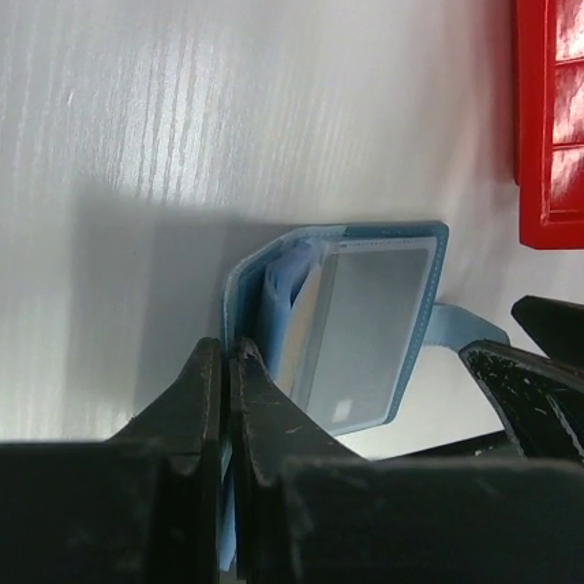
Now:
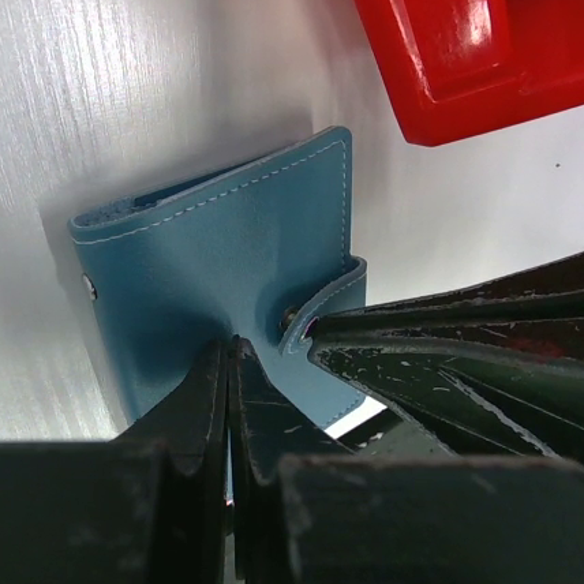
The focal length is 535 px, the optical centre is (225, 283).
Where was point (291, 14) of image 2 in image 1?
[466, 146]
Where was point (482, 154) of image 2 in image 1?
[547, 274]
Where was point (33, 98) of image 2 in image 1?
[329, 153]
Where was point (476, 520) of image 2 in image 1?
on the gripper
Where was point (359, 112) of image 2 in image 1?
[483, 218]
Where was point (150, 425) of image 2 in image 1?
on the gripper
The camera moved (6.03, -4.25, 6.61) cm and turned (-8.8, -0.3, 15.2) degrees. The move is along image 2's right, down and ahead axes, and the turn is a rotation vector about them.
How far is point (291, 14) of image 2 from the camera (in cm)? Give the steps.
Same point in image 1: (466, 146)
Lens distortion: small
Without the rotation = (466, 146) rotated by (8.8, 0.3, -15.2) degrees = (426, -10)
Shift in x = 426 − 291 = 135 px
Pixels from centre = 426 − 225 = 201 px
Depth = (focal length × move right − pixels from centre × move ahead) / shift = (535 × 6.03 − 201 × 6.61) / 135 = (3226.05 − 1328.61) / 135 = 1897.44 / 135 = 14.1 cm
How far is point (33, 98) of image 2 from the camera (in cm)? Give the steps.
Same point in image 1: (329, 153)
Lens distortion: small
Without the rotation = (329, 153) rotated by (8.8, 0.3, -15.2) degrees = (287, 38)
Shift in x = 287 − 33 = 254 px
Pixels from centre = 287 − 225 = 62 px
Depth = (focal length × move right − pixels from centre × move ahead) / shift = (535 × 6.03 − 62 × 6.61) / 254 = (3226.05 − 409.82) / 254 = 2816.23 / 254 = 11.1 cm
